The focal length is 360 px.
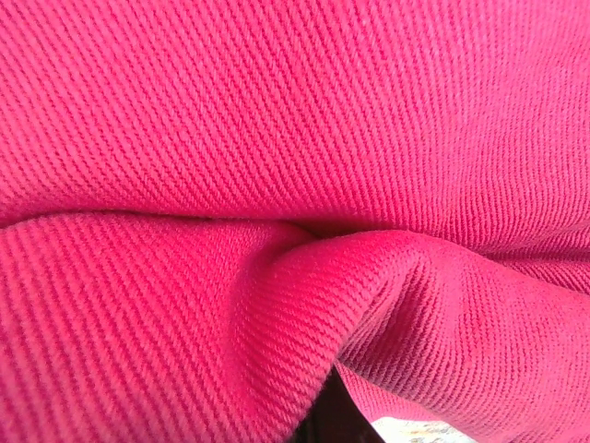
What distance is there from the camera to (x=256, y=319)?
0.233ft

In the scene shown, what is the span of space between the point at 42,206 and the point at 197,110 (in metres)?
0.037

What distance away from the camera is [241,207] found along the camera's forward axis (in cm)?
8.1

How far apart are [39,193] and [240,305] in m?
0.045

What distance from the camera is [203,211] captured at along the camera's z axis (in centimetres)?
8.0

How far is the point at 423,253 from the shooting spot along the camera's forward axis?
0.084m

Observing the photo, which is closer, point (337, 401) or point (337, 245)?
point (337, 401)

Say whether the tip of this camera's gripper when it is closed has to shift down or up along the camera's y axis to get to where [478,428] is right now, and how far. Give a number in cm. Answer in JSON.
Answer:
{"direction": "down", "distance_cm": 1.9}

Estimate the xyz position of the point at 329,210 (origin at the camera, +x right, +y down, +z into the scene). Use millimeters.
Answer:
(8, -3, 85)

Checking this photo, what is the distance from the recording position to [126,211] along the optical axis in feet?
0.259

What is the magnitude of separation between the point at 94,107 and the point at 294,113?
0.038 m

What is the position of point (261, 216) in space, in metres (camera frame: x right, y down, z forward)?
(-0.008, -0.002, 0.085)

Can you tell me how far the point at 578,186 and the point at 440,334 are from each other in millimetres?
55

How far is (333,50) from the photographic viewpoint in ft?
0.222

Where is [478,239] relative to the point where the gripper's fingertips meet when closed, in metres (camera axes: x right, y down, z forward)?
(0.050, -0.029, 0.005)

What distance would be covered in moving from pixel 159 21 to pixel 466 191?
7.8 centimetres

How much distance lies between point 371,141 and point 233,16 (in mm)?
37

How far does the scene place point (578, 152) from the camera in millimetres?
92

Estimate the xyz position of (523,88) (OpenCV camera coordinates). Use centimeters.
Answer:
(5.4, -3.2, 8.5)

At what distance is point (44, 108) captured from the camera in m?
0.064

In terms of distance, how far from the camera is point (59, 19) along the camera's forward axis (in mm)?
59

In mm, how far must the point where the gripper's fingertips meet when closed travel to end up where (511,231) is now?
67

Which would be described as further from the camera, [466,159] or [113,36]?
[466,159]

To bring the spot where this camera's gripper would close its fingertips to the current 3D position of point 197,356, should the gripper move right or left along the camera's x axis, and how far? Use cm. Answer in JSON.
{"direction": "left", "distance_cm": 1.8}
